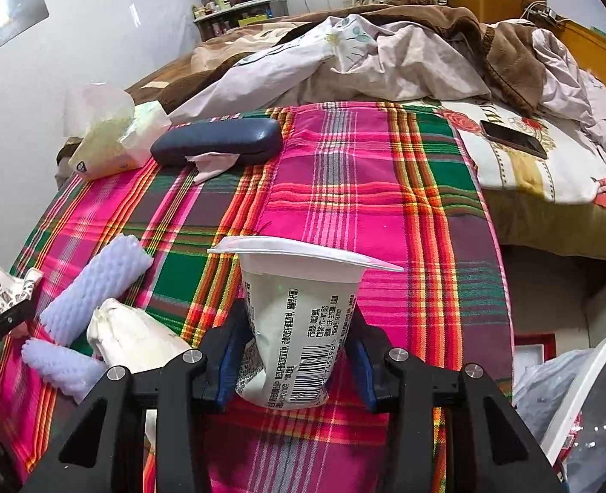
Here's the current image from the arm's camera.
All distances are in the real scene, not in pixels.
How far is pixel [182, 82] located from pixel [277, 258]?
19 inches
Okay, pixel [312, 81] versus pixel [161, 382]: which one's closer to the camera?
Pixel [161, 382]
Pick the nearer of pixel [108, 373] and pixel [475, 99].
Pixel [108, 373]
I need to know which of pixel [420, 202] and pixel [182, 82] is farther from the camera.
Pixel [182, 82]
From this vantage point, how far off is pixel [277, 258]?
3 inches
